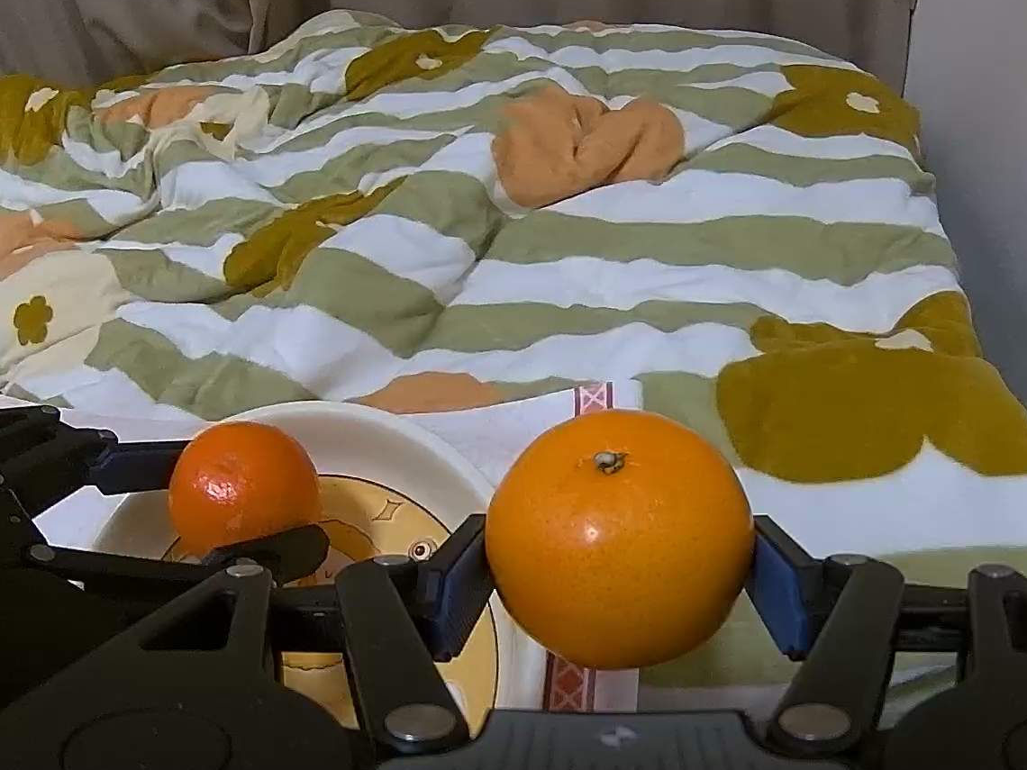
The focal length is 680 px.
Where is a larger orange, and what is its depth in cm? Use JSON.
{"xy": [617, 528], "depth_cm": 11.3}
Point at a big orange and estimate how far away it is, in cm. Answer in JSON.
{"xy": [242, 483], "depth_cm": 20.0}
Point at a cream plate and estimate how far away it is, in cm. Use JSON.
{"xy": [397, 487], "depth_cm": 25.4}
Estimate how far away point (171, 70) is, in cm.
104.0
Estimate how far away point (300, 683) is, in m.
0.190
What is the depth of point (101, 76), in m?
1.065
